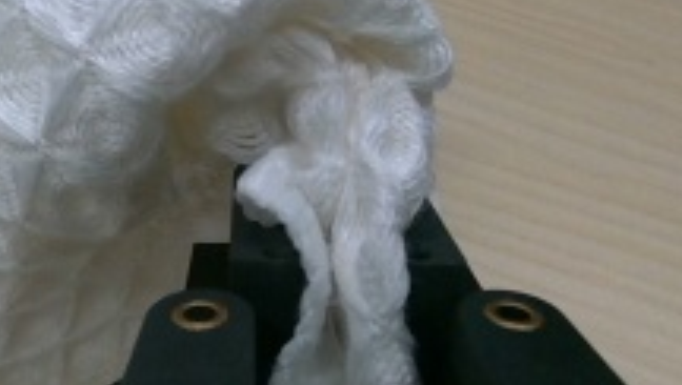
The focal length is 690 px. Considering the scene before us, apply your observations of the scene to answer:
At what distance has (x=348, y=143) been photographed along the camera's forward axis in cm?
8.9

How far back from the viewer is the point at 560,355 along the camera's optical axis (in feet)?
0.22

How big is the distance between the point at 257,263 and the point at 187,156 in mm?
32

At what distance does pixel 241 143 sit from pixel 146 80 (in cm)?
2.2

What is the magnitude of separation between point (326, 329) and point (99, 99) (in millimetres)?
38

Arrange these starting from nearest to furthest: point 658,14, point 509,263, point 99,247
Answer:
point 99,247 < point 509,263 < point 658,14

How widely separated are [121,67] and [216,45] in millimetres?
11

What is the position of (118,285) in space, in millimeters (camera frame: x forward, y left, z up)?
(112, 37, -16)

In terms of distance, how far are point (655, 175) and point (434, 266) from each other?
7.89 inches

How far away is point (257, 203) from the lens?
0.278 ft

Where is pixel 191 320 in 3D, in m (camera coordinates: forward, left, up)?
(0.073, 0.016, -0.014)

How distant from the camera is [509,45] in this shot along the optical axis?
0.29 metres

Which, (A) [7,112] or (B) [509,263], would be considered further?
(B) [509,263]

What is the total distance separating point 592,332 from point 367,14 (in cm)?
15.9

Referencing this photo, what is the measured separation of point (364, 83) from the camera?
3.61 inches

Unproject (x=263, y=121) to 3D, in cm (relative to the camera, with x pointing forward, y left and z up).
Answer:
(9.5, 1.1, 1.0)

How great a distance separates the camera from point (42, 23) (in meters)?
0.07

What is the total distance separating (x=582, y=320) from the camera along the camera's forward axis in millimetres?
217

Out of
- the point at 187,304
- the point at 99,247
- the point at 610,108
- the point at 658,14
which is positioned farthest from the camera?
the point at 658,14

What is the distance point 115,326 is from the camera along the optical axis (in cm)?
12.0

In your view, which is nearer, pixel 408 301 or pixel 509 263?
pixel 408 301

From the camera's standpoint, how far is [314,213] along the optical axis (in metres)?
0.09

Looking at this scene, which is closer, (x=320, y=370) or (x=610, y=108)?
(x=320, y=370)
